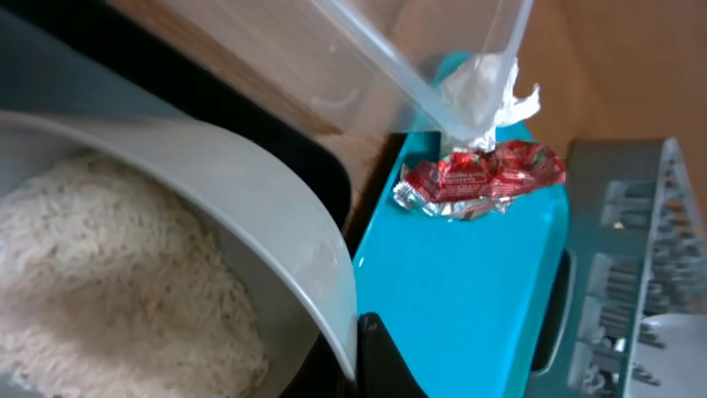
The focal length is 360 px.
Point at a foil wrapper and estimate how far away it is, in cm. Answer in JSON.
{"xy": [465, 186], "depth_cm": 24.6}
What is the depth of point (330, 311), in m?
0.072
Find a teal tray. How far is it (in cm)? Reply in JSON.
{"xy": [455, 278], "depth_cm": 33.0}
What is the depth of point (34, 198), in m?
0.099
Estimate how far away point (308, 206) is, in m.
0.090
